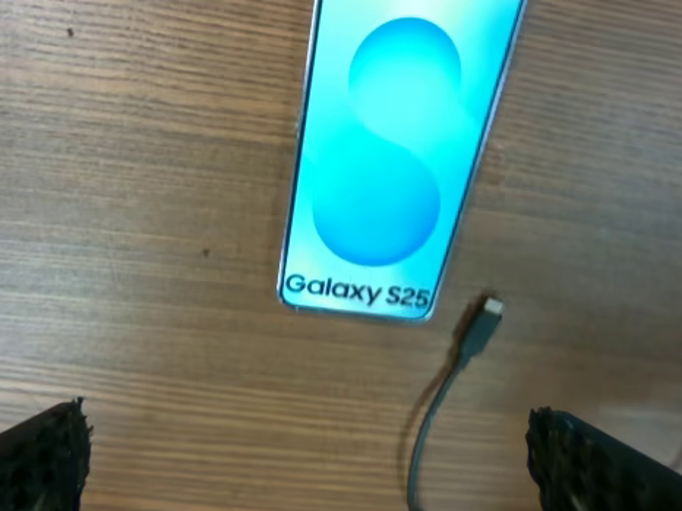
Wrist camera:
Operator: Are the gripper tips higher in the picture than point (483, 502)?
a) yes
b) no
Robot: a)
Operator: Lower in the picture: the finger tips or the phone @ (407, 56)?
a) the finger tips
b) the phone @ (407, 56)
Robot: a)
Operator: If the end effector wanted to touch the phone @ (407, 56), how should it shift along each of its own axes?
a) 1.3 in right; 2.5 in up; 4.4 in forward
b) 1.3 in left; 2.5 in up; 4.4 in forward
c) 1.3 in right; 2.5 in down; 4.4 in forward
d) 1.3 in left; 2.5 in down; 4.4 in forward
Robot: a)
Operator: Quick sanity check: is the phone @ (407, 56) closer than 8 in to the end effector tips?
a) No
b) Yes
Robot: b)
